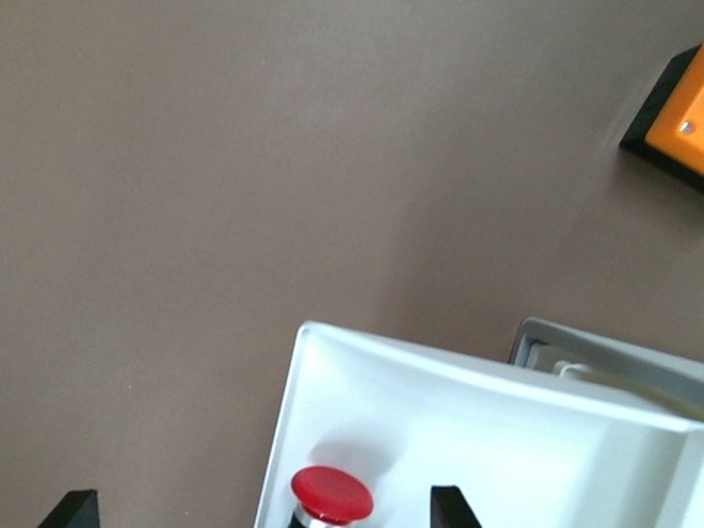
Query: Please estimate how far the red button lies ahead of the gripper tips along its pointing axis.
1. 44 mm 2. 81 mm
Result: 2. 81 mm
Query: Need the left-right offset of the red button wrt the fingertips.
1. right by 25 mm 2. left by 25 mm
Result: 1. right by 25 mm
